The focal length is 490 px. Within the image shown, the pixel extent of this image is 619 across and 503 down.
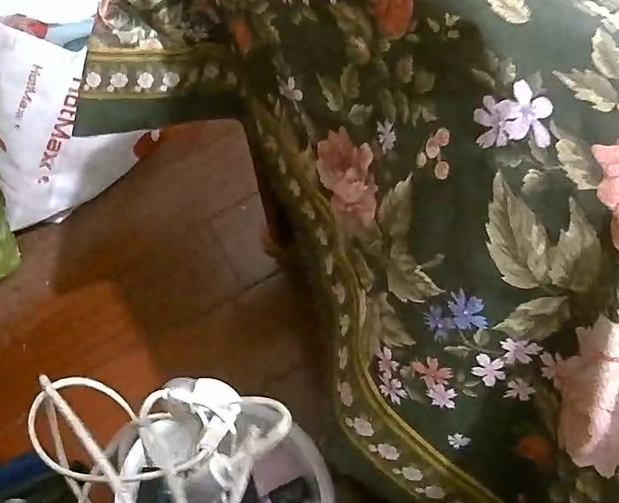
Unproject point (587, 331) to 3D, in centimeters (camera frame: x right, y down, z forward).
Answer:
(9.6, 2.0, 14.5)

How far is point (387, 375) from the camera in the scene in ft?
0.669

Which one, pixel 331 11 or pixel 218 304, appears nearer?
pixel 331 11

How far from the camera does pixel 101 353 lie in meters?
0.593

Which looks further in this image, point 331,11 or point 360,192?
point 360,192

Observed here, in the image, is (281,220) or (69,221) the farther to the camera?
(69,221)

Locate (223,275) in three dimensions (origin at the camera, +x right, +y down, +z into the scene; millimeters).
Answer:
(-114, 31, 642)

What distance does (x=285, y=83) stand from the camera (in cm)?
24.4

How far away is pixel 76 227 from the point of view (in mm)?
680

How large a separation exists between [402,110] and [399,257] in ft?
0.188

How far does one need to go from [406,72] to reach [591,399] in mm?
131

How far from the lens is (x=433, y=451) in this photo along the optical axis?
209 mm

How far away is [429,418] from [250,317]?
437 millimetres

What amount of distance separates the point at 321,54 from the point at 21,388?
0.605 metres

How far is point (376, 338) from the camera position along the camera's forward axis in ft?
0.681

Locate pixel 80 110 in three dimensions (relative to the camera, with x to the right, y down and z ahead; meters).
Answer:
(-0.152, -0.106, 0.308)

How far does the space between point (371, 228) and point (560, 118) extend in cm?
10.2

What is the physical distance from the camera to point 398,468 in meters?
0.223

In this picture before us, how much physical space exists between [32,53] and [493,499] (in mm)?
663

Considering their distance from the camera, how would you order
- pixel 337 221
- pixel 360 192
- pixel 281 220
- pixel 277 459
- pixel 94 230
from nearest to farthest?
pixel 360 192 < pixel 337 221 < pixel 277 459 < pixel 281 220 < pixel 94 230

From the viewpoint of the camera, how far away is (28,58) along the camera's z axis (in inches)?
20.81

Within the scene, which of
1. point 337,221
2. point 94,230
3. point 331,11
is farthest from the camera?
point 94,230

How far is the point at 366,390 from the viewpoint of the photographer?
0.703ft
